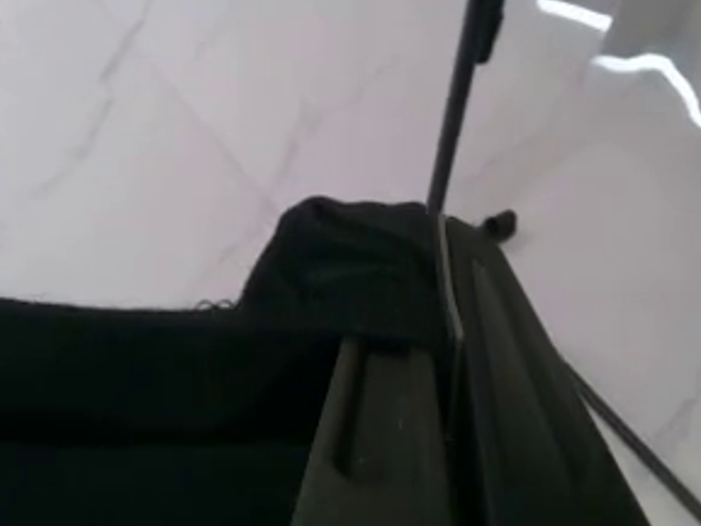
Taking depth into account, what's the distance between the point at (88, 254) and the point at (694, 47)? Reply in plain English. Answer: A string stretched from the point at (88, 254) to the point at (694, 47) would measure 1.1 m.
Give the 3D distance separating the point at (45, 210) and the point at (288, 8). Reply in plain English. Answer: The estimated distance from the point at (288, 8) to the point at (45, 210) is 0.6 m.
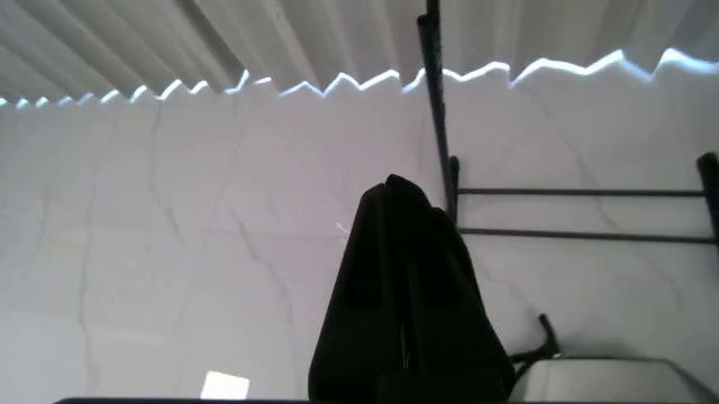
Taking depth into account, what's the distance between the point at (279, 286) and the point at (237, 109)? Reply in plain English. Answer: A string stretched from the point at (279, 286) to the point at (237, 109) would measure 0.9 m.
Give the 3D distance separating the point at (311, 323) and the point at (533, 324). Reply in plain English. Answer: The estimated distance from the point at (533, 324) to the point at (311, 323) is 0.6 m.
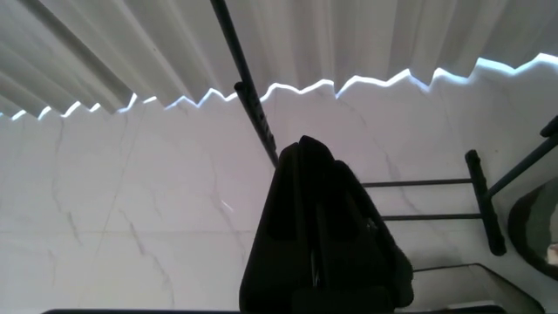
Taking depth into account, what's the distance between the point at (101, 222) and the point at (78, 55)? Reply in plain English. Answer: A string stretched from the point at (101, 222) to the point at (78, 55) would measure 0.8 m.
Give the 3D distance separating the point at (49, 126) and the point at (37, 70). Reply in plain English. Answer: The estimated distance from the point at (37, 70) to the point at (49, 126) is 0.4 m.
